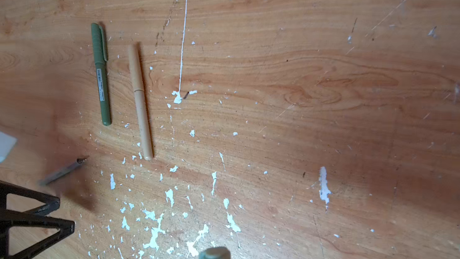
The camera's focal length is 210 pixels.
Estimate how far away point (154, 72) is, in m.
0.259
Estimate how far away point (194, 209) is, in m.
0.227
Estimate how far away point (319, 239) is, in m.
0.176
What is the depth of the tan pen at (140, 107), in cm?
24.8
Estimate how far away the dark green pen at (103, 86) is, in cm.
28.2
